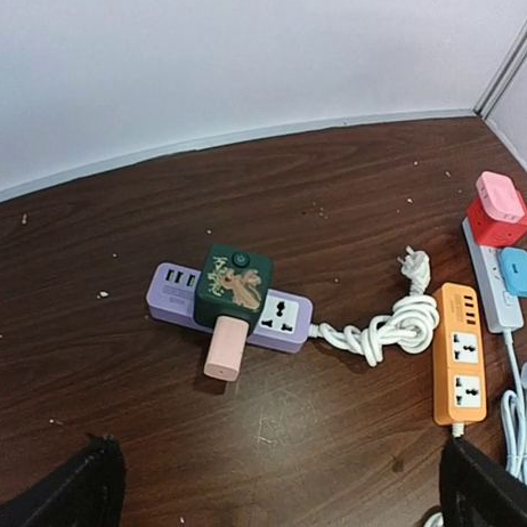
[request] A point one quarter of the way from the pink plug at (497,193) toward the purple socket strip at (170,296) lies on which side of the pink plug at (497,193), right or left?
[reply] left
[request] If the purple socket strip at (170,296) should be pushed away from the pink plug at (497,193), do the fingers go on its left or right side in the camera image?
[reply] right
[request] Which way should the camera turn, left or right, for the orange socket strip at (459,373) to still be visible after whatever is at the centre of the current view has left the frame?
[reply] right
[request] Someone directly behind the camera, looking where it looks, wants to face the orange socket strip at (459,373). Should they turn right or left?
[reply] right
[request] If a horizontal line sweeps up the photo from its bottom edge, which would it touch first, the pink plug at (497,193) or the purple socket strip at (170,296)?
[reply] the purple socket strip
